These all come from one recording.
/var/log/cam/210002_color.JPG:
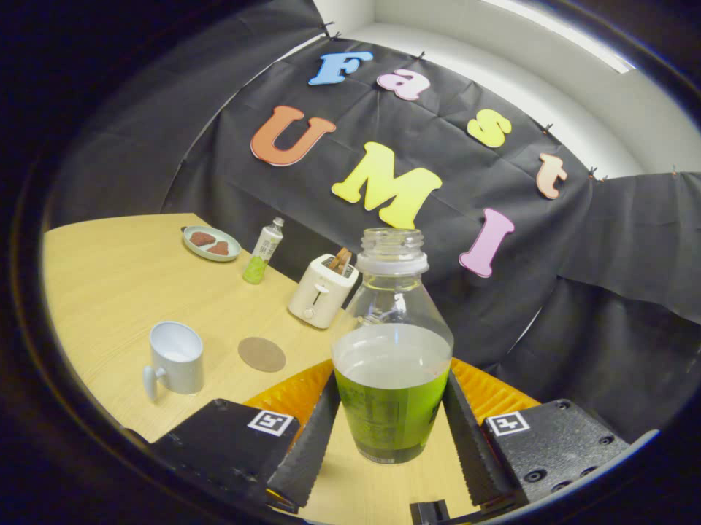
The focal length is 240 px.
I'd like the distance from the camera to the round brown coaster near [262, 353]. It's about 39.0 centimeters away.
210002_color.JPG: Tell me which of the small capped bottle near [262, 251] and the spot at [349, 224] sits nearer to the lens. It looks like the small capped bottle near [262, 251] is nearer.
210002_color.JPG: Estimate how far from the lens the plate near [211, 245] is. That's 67.0 centimeters.
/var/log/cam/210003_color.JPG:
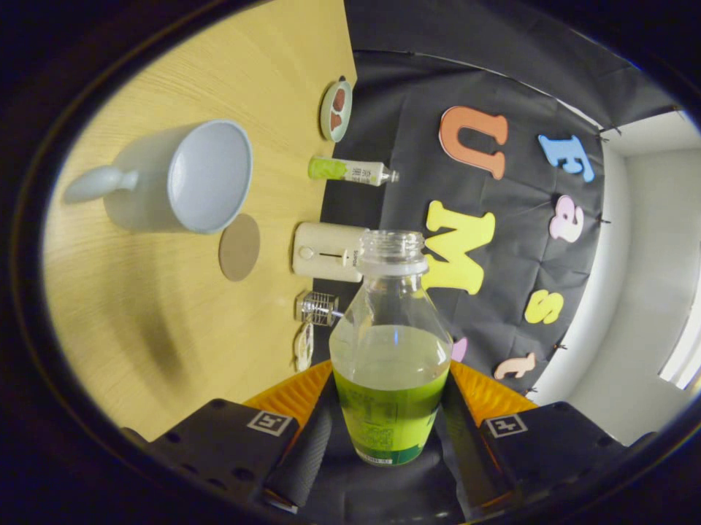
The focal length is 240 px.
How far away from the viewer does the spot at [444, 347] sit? Its depth is about 9.1 centimeters.
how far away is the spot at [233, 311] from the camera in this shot The depth is 34.4 centimeters.
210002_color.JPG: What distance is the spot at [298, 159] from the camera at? Depth: 78.5 centimeters.
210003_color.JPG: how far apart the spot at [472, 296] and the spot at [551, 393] ~129.7 centimeters
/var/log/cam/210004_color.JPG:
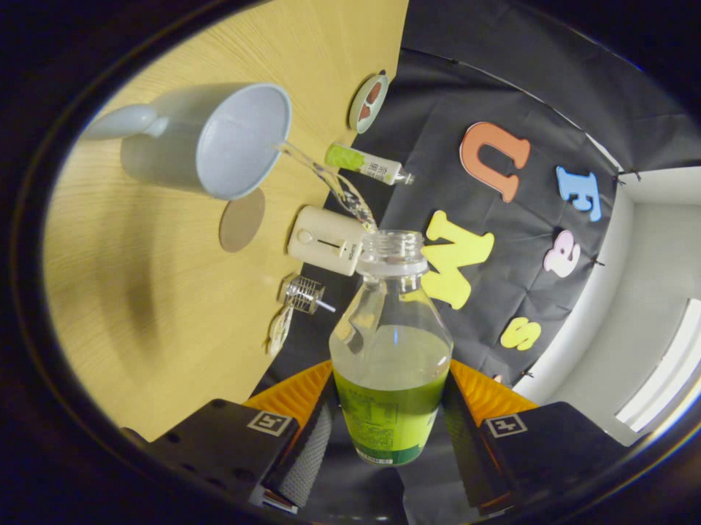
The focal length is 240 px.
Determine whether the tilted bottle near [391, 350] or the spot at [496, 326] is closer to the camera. the tilted bottle near [391, 350]
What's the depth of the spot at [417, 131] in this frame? The camera is 63.7 centimeters from the spot at [417, 131].
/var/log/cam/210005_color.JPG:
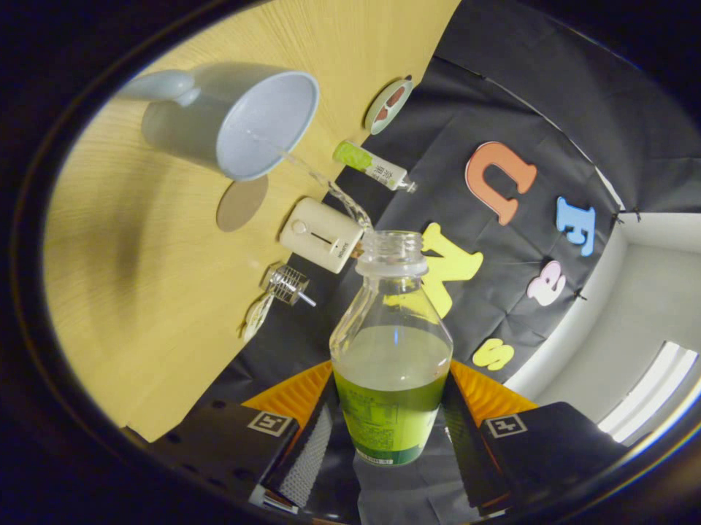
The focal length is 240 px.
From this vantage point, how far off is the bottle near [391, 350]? About 8.8 centimeters.
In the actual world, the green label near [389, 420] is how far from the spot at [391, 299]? Just about 7.0 centimeters.
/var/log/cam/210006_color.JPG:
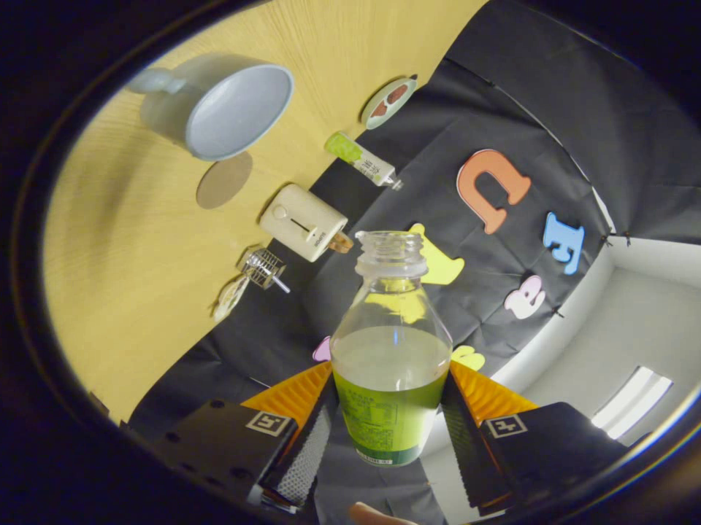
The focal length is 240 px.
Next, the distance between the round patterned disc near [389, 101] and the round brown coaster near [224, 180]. About 49.5 centimeters, straight-line.
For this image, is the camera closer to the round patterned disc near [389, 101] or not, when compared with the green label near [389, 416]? No
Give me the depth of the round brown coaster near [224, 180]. 31.8 centimeters.
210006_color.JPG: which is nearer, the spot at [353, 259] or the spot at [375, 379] The spot at [375, 379] is nearer the lens.
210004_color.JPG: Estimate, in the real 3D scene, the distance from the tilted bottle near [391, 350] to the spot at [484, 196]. Straight line: 81.4 centimeters.
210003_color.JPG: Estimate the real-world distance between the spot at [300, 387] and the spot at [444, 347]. About 7.3 centimeters.
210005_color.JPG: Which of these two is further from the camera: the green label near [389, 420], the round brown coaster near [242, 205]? Probably the round brown coaster.
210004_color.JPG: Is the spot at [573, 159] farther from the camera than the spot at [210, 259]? Yes
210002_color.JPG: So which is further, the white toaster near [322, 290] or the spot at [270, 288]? I'd go with the spot at [270, 288].
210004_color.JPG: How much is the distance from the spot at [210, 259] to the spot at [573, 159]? Around 131.7 centimeters.
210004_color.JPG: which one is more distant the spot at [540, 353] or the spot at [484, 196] the spot at [540, 353]
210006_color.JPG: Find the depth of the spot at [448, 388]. The spot at [448, 388] sits about 9.7 centimeters away.
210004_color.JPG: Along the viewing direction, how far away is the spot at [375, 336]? 9.0 centimeters.
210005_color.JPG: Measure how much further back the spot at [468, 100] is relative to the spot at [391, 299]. My estimate is 47.5 centimeters.
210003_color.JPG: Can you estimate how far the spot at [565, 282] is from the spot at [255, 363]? I'd say 125.0 centimeters.
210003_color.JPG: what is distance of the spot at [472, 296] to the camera Close to 80.1 centimeters.
